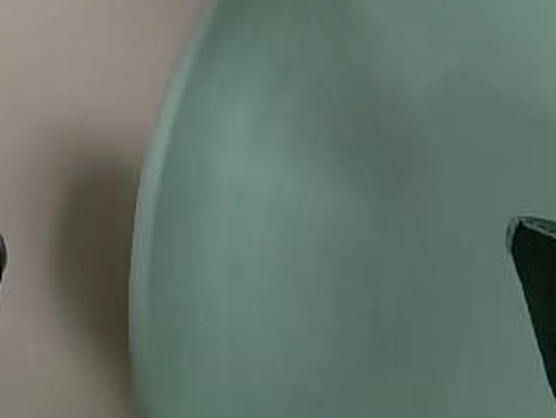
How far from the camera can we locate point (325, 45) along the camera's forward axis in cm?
12.4

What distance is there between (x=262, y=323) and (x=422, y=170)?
3.9 cm

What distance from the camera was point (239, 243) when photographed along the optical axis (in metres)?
0.117

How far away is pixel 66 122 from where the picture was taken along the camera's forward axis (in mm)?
114

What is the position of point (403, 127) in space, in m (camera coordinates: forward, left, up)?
(0.129, -0.021, 0.014)

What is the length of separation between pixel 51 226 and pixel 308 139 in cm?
4.4

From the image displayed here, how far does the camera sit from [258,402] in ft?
0.372

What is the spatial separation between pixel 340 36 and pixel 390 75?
11 millimetres

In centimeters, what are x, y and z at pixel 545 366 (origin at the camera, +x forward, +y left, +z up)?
(10.0, -3.5, -2.1)

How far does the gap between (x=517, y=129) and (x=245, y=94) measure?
51 millimetres

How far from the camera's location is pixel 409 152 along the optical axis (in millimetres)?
129

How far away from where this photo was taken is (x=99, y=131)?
0.115 metres

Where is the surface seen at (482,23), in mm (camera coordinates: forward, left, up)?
(135, -36, 33)

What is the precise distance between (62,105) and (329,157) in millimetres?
44

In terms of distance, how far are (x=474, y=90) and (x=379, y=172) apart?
0.024 meters

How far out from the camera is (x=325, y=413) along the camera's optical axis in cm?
11.7

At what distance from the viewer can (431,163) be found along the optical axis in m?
0.130

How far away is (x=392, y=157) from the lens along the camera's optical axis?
0.128m
